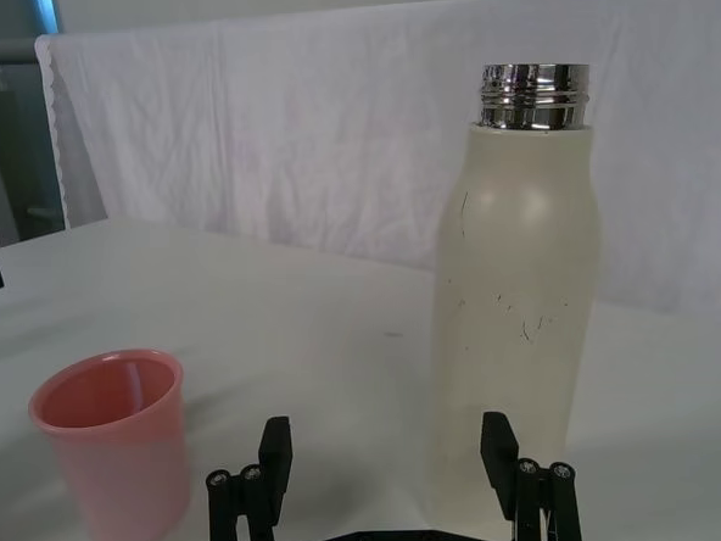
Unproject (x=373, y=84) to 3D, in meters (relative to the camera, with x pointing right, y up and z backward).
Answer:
(0.017, 0.240, -0.621)

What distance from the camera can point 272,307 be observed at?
0.525 metres

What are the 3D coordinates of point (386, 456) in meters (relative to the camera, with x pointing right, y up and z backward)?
(0.017, -0.121, -0.309)

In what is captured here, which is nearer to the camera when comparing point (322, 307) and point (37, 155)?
point (322, 307)

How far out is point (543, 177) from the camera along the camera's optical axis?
178 mm

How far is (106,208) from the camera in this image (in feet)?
3.253

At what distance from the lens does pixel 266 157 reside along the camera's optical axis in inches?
29.40

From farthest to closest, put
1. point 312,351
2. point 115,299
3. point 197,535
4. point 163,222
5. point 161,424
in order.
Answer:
point 163,222, point 115,299, point 312,351, point 197,535, point 161,424

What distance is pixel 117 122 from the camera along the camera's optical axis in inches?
34.75

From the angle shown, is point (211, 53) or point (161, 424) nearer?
point (161, 424)

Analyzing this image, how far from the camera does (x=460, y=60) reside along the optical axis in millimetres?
558

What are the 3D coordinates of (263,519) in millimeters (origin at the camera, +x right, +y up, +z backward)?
(-28, -73, -139)

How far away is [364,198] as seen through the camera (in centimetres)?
68.4

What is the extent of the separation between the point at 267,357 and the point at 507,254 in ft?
0.961

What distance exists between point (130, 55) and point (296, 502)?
81.2 cm

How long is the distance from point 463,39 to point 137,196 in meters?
0.678

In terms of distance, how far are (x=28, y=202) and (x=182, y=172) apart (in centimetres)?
63.7

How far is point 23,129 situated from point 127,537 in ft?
4.155

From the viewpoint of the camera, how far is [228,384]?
1.281 ft

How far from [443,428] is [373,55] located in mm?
510

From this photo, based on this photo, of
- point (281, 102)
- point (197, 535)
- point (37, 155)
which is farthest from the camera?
point (37, 155)

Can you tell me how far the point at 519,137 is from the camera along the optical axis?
0.178m

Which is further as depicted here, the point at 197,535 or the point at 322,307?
the point at 322,307
